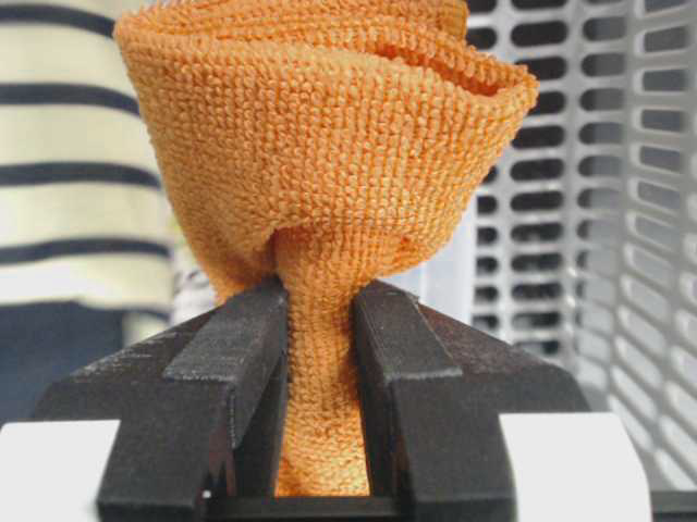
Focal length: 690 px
Along the viewing direction, how far away is pixel <43, 100> in cm? Number only.
=> 17.7
How far is pixel <651, 126> from where the picture was taken in cm? Number only.
=> 26.8
depth of pixel <36, 95>
[cm] Number only.
=> 17.6
So how far away from us is pixel <613, 194> in this picture in cm? Number only.
=> 29.9
Find the real distance, not the image one, between pixel <646, 250> and pixel <613, 194>. [cm] Number only.
=> 3.2
dist pixel <43, 100> to pixel <651, 126> in cm? Number only.
=> 21.8
Check: pixel <646, 250> nearer than 20 centimeters to camera?
=> nope
What's the depth to pixel <319, 288> in cm? Number only.
=> 13.5
